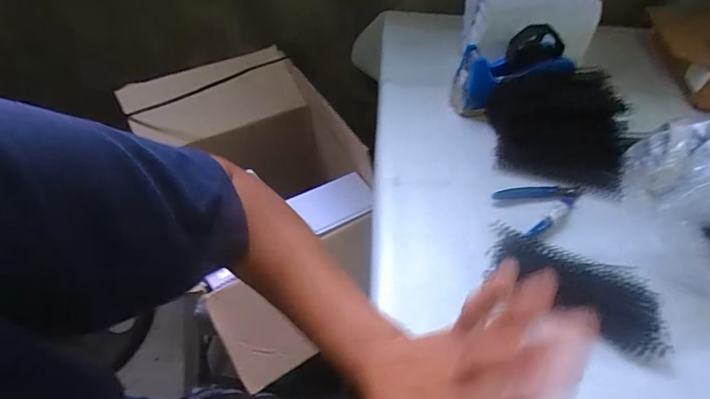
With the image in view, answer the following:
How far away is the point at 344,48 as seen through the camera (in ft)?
3.32

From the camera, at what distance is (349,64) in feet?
3.42

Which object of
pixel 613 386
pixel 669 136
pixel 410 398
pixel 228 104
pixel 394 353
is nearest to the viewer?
pixel 410 398

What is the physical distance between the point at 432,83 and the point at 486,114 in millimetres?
123

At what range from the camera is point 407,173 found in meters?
0.54

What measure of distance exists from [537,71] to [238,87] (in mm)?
457

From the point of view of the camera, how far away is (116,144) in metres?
0.25

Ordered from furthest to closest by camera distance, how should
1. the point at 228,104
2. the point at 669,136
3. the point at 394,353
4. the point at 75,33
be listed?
the point at 75,33
the point at 228,104
the point at 669,136
the point at 394,353

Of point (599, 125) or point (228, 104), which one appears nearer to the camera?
point (599, 125)

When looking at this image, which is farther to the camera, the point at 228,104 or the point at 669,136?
the point at 228,104

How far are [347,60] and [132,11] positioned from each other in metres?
0.57

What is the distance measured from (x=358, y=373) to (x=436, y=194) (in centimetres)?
28.5

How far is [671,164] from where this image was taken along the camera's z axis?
0.50m

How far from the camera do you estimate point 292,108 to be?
760 millimetres

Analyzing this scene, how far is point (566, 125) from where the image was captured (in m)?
0.57

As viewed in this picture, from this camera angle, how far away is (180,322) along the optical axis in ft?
3.88

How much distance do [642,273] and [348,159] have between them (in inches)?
18.52

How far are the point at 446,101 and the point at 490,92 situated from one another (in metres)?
0.07

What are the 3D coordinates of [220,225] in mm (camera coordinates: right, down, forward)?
(-98, 19, 316)

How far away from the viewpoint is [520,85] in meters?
0.59

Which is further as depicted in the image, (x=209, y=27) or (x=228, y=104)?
(x=209, y=27)

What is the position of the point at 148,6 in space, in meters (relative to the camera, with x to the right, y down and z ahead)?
(-0.531, -0.494, 1.115)

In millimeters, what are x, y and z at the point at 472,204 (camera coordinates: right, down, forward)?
(138, 6, 509)
